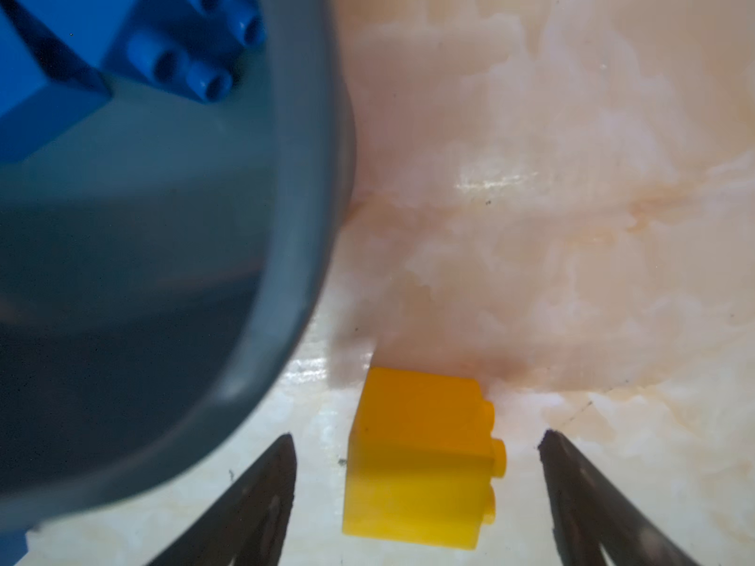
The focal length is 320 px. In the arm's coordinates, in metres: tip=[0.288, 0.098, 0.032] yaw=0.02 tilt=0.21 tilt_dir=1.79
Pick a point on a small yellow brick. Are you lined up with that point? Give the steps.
Small yellow brick: at (417, 455)
Spot straight below the gripper: (414, 452)
Gap right in the image ≈ 0.001 m
Gap up in the image ≈ 0.008 m
Image right, in the arm's axes = (cos(yaw), sin(yaw)) = (cos(0.02), sin(0.02)) = (1.000, 0.020)
Image up, in the arm's axes = (-sin(yaw), cos(yaw)) = (-0.020, 1.000)
Move = gap right * image right + gap up * image up = 0.001 * (1.000, 0.020) + 0.008 * (-0.020, 1.000) = (0.001, 0.008) m
Target = tip + move = (0.288, 0.098) + (0.001, 0.008) = (0.289, 0.106) m
Length of the move = sqrt(0.001^2 + 0.008^2) = 0.008 m
Lined up (within 0.02 m)? 0.008 < 0.02, so yes
